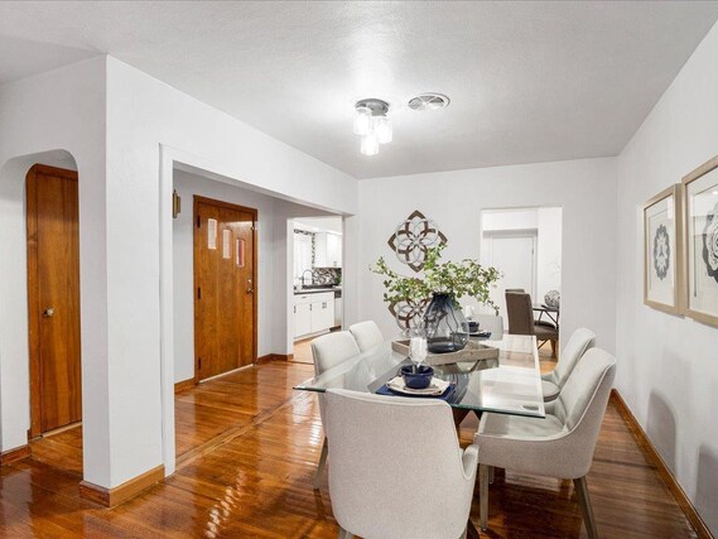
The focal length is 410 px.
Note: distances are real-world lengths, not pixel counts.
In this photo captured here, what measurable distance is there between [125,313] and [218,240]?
2.51 m

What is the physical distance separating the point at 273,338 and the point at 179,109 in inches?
140

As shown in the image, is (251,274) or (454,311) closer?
(454,311)

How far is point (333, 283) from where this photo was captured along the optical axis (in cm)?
888

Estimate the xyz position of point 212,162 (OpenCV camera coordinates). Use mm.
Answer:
(-974, -714, 2760)

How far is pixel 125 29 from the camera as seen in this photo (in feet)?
6.26

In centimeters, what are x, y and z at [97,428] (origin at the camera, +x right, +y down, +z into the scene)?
(-137, 84, 220)

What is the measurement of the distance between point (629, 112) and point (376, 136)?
177 centimetres

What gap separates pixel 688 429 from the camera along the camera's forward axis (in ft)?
6.56

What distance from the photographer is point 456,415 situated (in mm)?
2169

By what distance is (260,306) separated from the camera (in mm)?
5357

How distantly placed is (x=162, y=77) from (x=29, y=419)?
2472 millimetres

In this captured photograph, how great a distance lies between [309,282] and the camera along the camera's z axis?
8420 mm

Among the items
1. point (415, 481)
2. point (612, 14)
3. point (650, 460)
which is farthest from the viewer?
point (650, 460)

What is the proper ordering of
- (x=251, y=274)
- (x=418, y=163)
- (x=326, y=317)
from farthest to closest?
(x=326, y=317), (x=251, y=274), (x=418, y=163)

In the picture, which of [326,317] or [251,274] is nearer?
[251,274]

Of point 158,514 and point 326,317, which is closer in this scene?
point 158,514

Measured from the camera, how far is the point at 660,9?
1.67m

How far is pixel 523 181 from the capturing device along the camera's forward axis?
4.23 m

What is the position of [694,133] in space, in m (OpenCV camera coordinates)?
(1.66, -0.68, 1.97)

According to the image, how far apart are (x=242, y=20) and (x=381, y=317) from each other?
3.57 meters

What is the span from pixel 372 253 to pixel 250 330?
71.4 inches

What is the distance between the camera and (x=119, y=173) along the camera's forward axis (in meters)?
2.19
